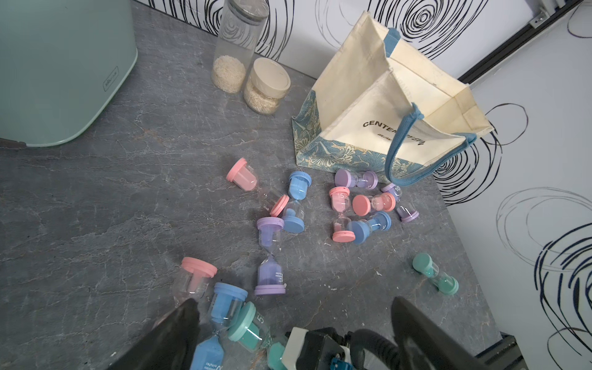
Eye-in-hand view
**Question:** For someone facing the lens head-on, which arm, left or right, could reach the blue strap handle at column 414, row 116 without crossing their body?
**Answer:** left

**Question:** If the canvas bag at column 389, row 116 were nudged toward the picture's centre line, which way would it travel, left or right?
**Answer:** left

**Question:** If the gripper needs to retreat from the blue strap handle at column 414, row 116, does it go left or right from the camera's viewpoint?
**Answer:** left

